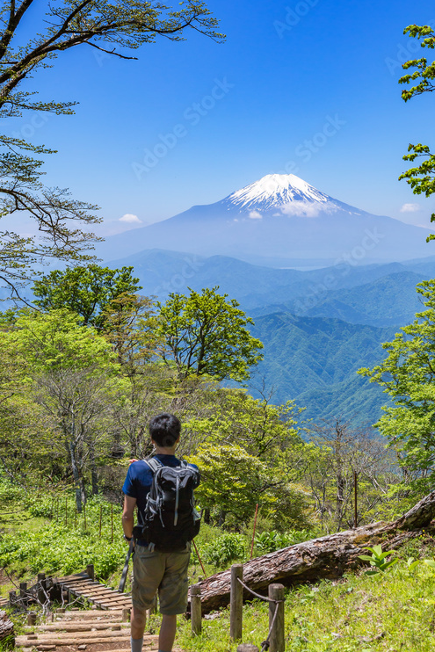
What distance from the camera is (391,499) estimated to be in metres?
21.3

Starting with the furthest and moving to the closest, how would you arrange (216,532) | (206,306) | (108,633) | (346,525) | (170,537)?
1. (206,306)
2. (346,525)
3. (216,532)
4. (108,633)
5. (170,537)

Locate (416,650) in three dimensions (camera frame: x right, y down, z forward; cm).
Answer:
(169, 275, 403)

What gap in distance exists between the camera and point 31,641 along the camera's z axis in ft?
17.6

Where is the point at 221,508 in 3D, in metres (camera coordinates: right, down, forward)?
(0.14, 6.67, 17.42)

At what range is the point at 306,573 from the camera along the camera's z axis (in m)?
7.27

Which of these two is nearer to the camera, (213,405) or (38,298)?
(213,405)

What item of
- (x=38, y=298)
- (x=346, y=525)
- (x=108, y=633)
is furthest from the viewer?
(x=38, y=298)

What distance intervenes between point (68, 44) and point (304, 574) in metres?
9.62

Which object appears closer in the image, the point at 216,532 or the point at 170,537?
the point at 170,537

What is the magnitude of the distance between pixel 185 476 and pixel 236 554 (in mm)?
10571

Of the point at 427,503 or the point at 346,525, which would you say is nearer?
the point at 427,503

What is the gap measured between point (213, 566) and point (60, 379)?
10.3 meters

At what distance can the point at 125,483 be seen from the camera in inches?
147

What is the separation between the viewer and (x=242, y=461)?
16174 mm

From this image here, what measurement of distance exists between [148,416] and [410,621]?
47.2 ft

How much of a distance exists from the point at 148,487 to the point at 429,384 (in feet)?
48.9

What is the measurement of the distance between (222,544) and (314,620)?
8.21 meters

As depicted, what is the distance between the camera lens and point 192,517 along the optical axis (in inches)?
147

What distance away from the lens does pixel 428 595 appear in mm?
5268

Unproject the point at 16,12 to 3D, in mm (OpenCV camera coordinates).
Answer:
(-3309, -5153, 7621)

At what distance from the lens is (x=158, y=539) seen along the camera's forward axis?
3.62 metres

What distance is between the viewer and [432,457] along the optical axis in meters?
15.7
